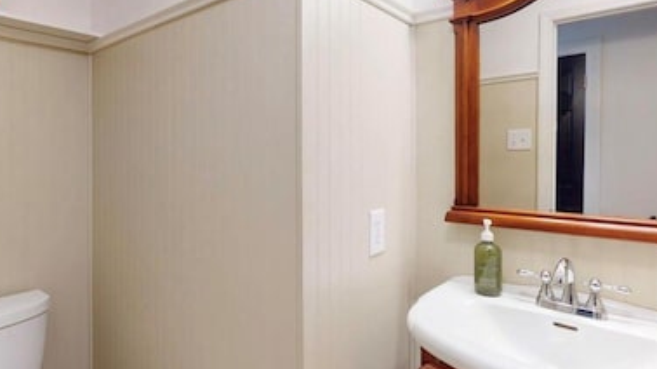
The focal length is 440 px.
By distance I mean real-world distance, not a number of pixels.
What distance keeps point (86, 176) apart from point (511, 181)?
5.47 ft

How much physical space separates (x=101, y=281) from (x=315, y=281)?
3.75 feet

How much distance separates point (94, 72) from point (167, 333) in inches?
45.3

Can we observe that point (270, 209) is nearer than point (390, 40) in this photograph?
Yes

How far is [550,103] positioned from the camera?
1368mm

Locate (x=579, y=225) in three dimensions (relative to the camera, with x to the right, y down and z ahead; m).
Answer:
(0.67, 0.10, 1.32)

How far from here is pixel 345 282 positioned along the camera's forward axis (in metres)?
1.30

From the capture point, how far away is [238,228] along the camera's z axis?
1.26 m

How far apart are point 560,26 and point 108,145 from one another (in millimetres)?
1650

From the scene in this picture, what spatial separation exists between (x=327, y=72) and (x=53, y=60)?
1.27m

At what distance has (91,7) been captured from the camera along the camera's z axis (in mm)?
1784

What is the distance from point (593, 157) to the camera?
132 centimetres

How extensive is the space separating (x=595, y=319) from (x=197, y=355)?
111 centimetres

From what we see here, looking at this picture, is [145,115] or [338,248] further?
[145,115]

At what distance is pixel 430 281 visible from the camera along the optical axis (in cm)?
161

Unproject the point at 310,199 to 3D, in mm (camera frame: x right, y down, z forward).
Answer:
(-56, 35, 1139)

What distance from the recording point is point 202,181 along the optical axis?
134cm

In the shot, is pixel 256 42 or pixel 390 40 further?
pixel 390 40

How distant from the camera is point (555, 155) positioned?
1375 mm

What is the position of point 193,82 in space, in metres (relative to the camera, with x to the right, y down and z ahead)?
(-0.44, -0.33, 1.34)

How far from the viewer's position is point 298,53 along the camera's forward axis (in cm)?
109
